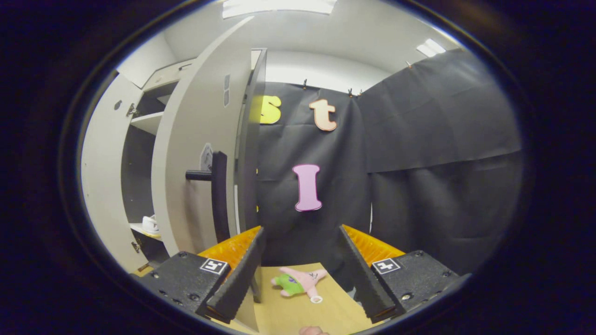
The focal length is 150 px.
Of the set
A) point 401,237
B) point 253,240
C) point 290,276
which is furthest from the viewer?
point 401,237

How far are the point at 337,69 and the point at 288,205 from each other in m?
1.424

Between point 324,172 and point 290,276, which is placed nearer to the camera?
point 290,276

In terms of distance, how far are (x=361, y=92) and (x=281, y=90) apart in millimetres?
664

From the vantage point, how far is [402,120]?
64.2 centimetres

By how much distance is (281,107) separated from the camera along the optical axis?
0.904m

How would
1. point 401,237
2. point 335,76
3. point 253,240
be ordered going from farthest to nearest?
point 335,76
point 401,237
point 253,240

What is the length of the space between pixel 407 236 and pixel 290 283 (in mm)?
677

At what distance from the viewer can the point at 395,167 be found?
2.367 ft

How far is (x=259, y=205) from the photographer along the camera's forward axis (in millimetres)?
794

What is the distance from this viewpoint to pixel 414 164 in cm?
60.0

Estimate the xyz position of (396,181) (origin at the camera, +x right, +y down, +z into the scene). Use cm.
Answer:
(55.8, 6.4, 71.1)

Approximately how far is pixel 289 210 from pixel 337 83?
1.190m

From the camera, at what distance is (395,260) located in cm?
6.2

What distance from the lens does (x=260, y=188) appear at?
0.807 metres

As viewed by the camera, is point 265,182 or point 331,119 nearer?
point 265,182

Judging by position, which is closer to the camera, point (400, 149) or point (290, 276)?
point (290, 276)

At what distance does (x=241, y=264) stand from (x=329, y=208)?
0.853 meters

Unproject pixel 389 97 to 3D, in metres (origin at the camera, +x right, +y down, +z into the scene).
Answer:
(0.572, -0.531, 0.695)

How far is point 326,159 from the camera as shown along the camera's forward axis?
890 millimetres

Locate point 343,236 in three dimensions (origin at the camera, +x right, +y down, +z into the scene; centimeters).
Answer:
(4.3, 7.1, 12.6)

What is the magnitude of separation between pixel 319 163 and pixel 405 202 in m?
0.581

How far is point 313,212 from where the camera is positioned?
85.3cm
